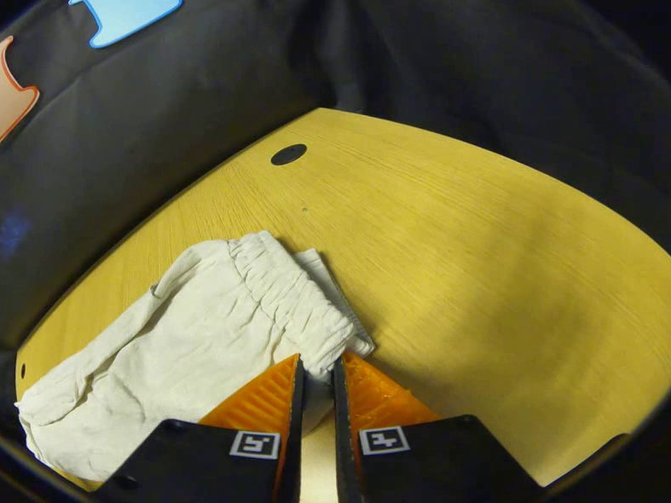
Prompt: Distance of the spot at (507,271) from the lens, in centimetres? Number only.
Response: 16

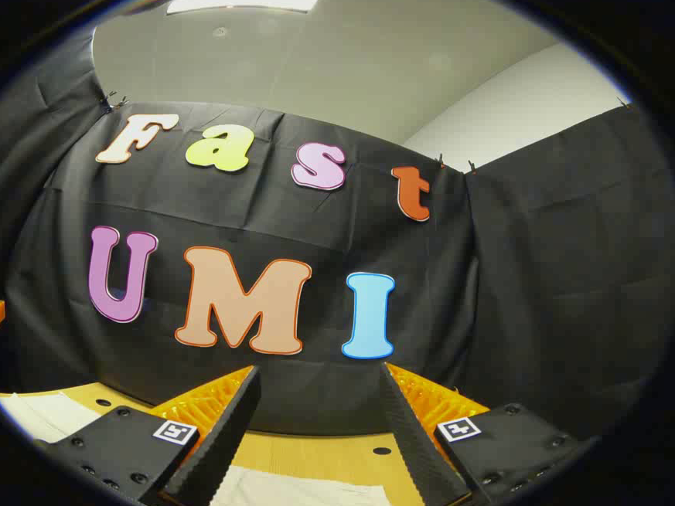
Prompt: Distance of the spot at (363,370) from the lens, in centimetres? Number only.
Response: 68

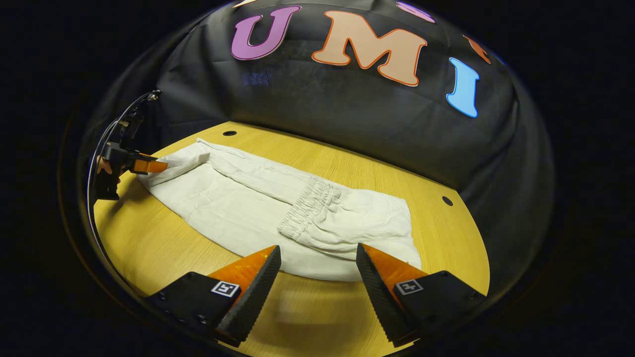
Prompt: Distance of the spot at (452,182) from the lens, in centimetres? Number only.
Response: 54

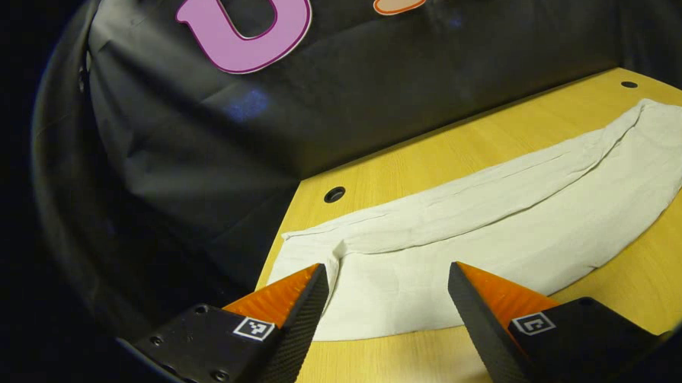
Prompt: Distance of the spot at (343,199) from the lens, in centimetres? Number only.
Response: 51

